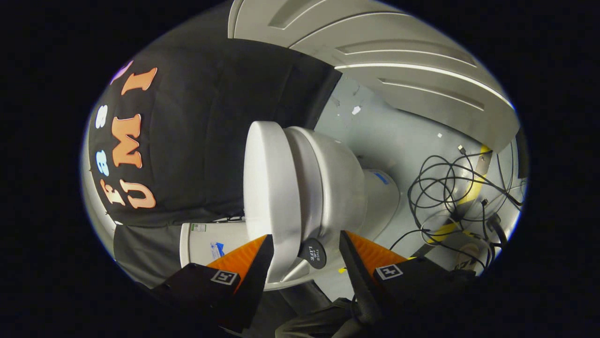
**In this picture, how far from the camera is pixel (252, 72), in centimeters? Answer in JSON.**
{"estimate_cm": 57.6}

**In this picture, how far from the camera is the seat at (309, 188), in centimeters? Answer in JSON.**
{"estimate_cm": 16.7}

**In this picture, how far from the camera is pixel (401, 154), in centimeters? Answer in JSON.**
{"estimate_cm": 35.8}

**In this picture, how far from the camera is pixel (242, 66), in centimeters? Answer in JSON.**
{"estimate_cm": 53.3}

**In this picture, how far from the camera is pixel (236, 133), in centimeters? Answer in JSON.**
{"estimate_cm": 78.0}

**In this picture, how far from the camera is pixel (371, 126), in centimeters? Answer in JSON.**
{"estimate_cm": 45.1}

